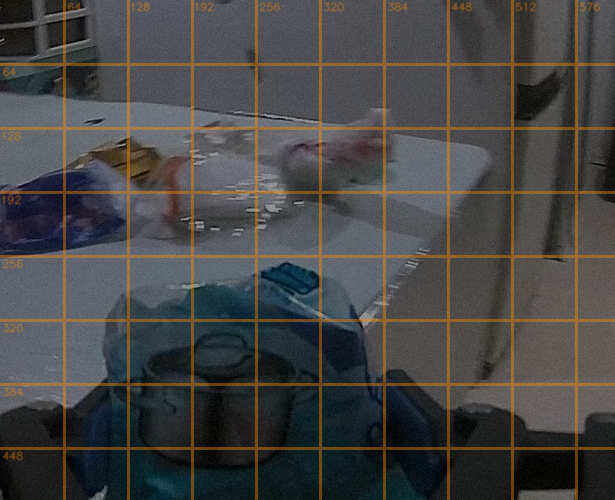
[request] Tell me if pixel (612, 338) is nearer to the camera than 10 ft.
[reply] yes
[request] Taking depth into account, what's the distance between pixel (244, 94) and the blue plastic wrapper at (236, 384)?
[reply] about 4.4 ft
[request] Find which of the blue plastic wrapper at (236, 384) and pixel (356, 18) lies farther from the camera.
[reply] pixel (356, 18)
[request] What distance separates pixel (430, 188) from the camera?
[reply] about 1.7 ft
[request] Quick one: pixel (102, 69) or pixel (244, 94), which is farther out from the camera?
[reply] pixel (102, 69)
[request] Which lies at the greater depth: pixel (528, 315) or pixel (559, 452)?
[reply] pixel (528, 315)
